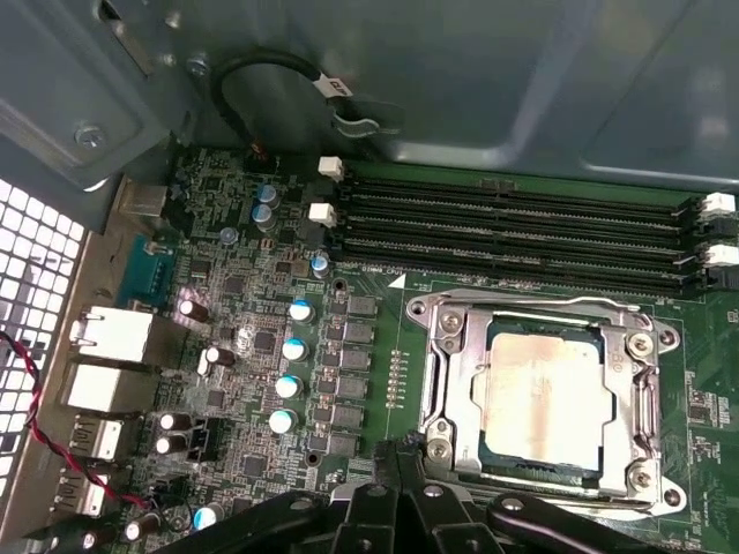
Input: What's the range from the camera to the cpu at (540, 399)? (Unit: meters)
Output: The camera is 0.162 meters from the cpu at (540, 399).
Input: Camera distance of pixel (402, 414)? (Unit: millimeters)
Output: About 170 millimeters from the camera.
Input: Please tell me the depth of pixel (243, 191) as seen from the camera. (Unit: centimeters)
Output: Its depth is about 20.0 centimeters.
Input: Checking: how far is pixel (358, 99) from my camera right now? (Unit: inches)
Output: That's 6.6 inches.
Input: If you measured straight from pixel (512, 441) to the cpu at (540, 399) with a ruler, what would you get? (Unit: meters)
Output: About 0.018 meters.
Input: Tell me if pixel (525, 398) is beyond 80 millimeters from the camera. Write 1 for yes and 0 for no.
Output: 1
